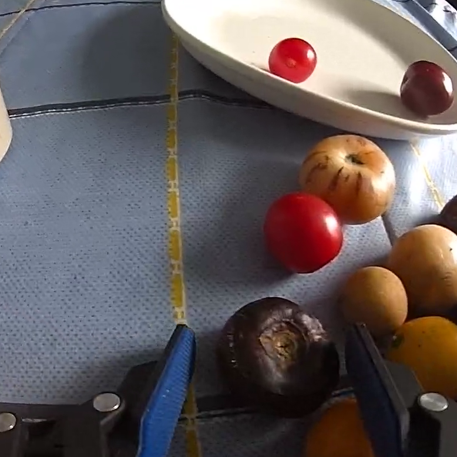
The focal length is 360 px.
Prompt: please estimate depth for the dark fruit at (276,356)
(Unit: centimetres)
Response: Approximately 11.3 centimetres.

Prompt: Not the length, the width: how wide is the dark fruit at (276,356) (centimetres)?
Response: Roughly 4.2 centimetres.

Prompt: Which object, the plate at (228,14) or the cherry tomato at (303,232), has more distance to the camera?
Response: I'd go with the plate.

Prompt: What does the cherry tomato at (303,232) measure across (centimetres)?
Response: Probably around 3.2 centimetres.

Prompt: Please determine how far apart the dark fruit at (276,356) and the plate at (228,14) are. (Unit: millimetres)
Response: Roughly 271 millimetres in a straight line.

